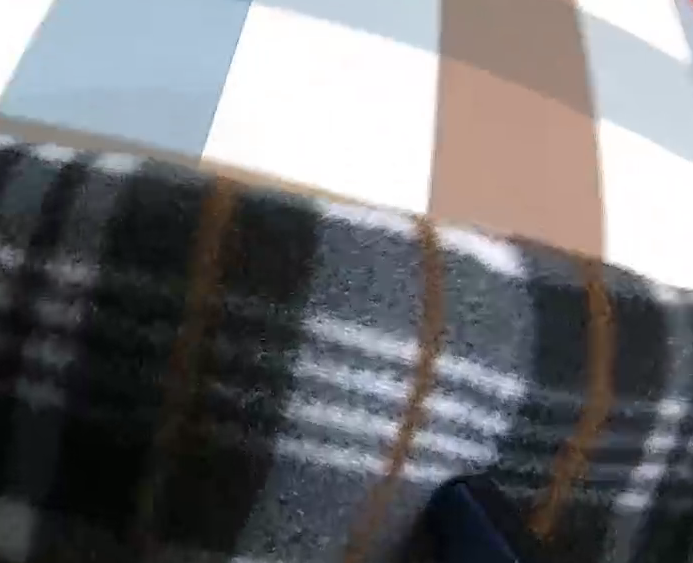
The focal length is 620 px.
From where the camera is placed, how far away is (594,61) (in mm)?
216

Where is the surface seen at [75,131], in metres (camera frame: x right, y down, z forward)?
(-0.070, -0.041, 0.148)

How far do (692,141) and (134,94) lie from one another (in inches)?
8.18

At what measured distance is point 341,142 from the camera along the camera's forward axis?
16.8cm

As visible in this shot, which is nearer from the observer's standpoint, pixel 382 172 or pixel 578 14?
pixel 382 172

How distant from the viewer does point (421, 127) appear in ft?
0.585

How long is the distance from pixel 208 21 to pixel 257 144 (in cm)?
4.9

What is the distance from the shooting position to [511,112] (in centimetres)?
19.2

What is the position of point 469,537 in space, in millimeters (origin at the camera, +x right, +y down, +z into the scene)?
(24, 45, 103)

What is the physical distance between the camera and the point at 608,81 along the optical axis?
0.213 metres

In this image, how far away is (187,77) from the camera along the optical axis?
0.164m

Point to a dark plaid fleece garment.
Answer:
(128,365)

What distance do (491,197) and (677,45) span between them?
0.156 meters

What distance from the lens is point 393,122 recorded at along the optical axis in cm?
17.7

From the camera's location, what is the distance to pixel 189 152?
0.154 metres
